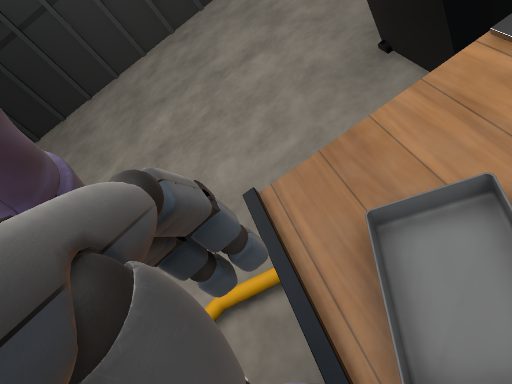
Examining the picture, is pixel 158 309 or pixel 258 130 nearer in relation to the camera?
pixel 158 309

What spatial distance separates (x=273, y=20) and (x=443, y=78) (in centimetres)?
274.0

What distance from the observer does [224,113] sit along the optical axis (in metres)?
2.649

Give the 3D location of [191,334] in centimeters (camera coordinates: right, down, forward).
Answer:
(-1.2, 2.6, 7.3)

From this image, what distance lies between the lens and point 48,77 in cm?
412.1

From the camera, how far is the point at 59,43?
3.962 meters

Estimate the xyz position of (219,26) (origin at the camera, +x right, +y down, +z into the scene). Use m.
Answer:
(-0.335, -1.519, 3.613)

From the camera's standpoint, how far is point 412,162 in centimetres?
55.5

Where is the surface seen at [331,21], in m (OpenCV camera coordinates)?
(0.502, -1.134, 2.617)

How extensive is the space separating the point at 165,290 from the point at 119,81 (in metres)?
4.525

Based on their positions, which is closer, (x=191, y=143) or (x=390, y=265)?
(x=390, y=265)

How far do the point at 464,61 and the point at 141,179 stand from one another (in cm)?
64.7

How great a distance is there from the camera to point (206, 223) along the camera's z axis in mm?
156

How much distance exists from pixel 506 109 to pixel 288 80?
203.9 centimetres

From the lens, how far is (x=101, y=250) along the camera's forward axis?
0.079 metres

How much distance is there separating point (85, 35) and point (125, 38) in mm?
385

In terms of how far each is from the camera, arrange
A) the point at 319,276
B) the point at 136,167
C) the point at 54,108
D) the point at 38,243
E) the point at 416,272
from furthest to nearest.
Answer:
the point at 54,108, the point at 136,167, the point at 319,276, the point at 416,272, the point at 38,243

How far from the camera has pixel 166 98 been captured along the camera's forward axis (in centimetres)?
329.4

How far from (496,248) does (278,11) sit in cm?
309.9

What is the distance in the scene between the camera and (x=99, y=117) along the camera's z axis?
3872 mm

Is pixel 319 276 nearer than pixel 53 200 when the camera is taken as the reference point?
No

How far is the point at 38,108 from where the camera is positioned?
427.8cm

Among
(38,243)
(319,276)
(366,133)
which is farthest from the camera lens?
(366,133)
